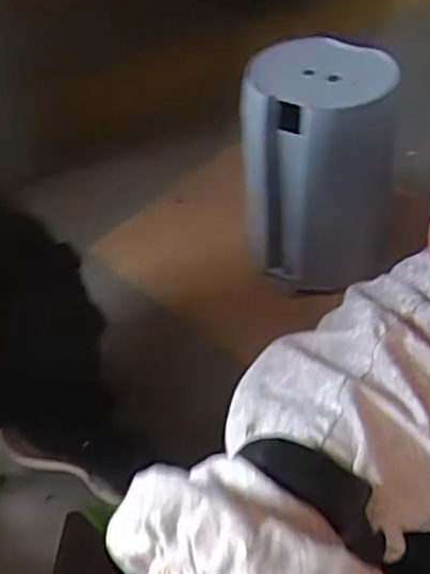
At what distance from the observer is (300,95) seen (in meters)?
1.012

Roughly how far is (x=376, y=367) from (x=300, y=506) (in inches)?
3.06

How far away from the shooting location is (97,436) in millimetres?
814

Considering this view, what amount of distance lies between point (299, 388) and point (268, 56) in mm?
839

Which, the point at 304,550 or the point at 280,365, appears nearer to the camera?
the point at 304,550

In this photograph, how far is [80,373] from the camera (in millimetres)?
710

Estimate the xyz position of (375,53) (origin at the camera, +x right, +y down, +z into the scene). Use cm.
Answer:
(23.8, -34.2, 104.1)

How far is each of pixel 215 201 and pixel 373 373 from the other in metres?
1.077

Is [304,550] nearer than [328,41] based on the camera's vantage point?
Yes

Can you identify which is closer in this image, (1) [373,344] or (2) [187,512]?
(2) [187,512]

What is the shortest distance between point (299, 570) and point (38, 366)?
513 millimetres

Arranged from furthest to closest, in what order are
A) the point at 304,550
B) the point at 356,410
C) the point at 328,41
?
1. the point at 328,41
2. the point at 356,410
3. the point at 304,550

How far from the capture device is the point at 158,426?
0.829 m

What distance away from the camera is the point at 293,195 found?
3.609 feet

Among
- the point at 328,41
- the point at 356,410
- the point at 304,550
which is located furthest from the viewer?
the point at 328,41

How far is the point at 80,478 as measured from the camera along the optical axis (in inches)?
38.54

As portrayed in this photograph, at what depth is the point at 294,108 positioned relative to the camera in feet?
3.305

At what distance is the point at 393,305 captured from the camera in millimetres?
328

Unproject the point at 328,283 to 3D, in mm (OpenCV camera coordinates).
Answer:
(199, -4, 1197)

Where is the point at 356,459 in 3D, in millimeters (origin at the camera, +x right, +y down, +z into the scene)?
(59, 72, 278)

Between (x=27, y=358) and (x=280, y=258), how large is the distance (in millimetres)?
591

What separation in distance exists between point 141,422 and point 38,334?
0.654ft

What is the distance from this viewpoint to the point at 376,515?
279mm
